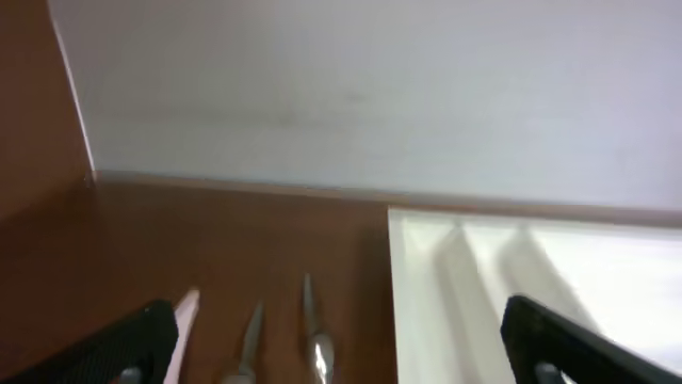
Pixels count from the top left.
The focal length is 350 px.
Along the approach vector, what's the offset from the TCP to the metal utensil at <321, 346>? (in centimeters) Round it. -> 16 cm.
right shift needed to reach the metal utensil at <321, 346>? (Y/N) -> N.
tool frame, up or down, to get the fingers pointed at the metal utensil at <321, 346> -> Down.
